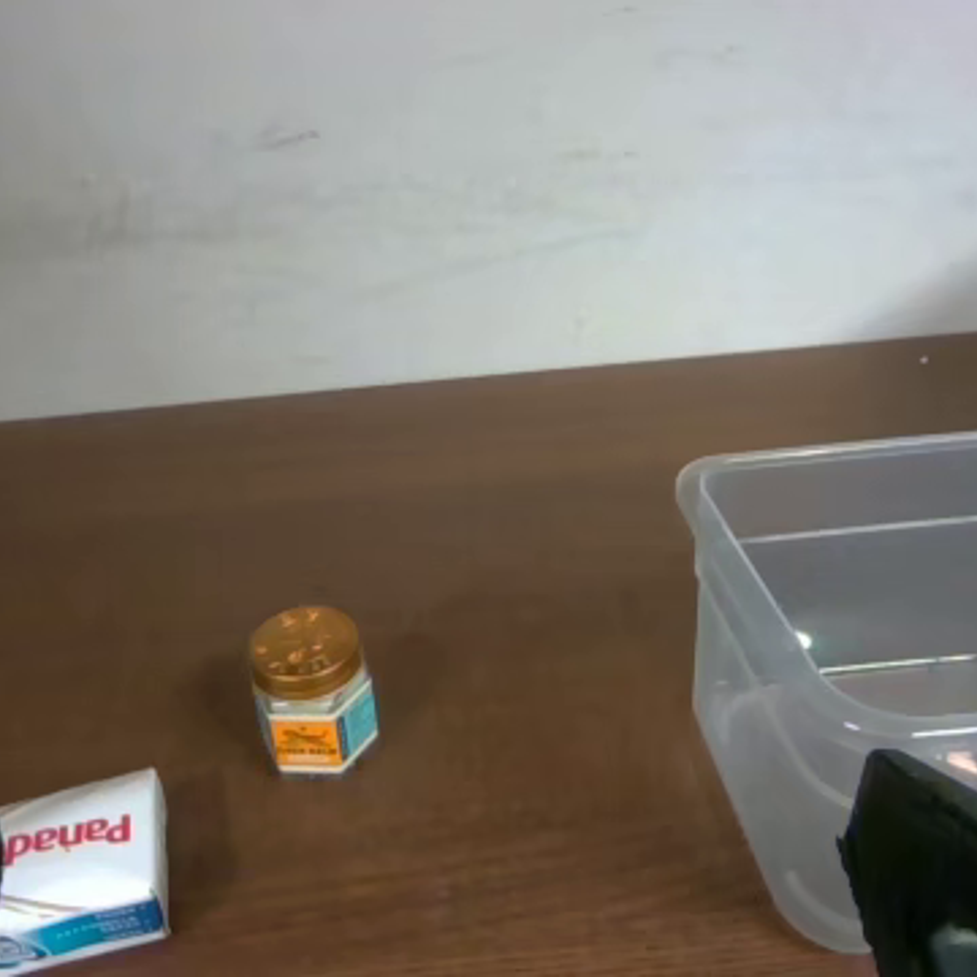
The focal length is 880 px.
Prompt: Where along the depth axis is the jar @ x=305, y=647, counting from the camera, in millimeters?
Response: 299 millimeters

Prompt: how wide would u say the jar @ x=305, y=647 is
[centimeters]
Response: 3.9 centimeters

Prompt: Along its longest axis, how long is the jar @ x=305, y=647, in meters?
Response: 0.059 meters

